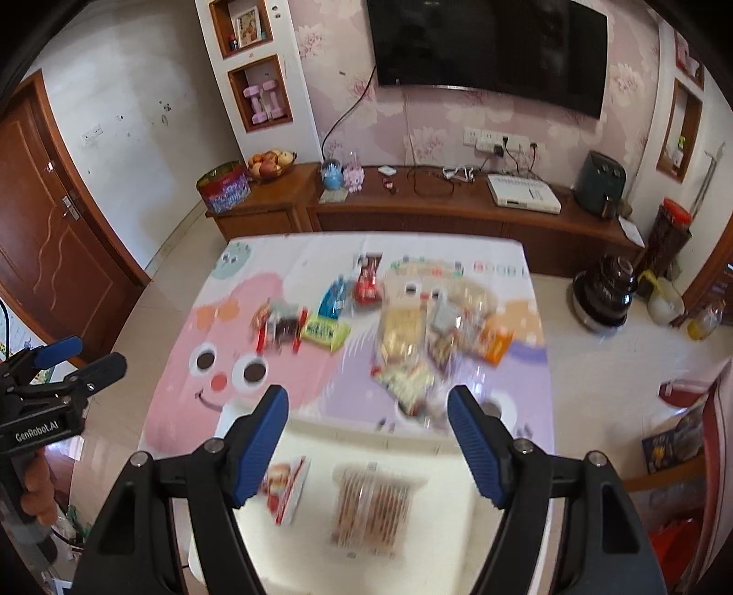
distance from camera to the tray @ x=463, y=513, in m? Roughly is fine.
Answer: Close to 0.26 meters.
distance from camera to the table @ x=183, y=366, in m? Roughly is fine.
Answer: Close to 0.43 meters.
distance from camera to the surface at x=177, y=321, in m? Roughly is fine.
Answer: Close to 1.41 meters.
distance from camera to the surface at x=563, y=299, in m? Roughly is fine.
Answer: Close to 1.17 meters.
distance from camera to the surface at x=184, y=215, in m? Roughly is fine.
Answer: Close to 1.99 meters.
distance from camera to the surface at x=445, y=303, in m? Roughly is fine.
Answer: Close to 0.38 meters.
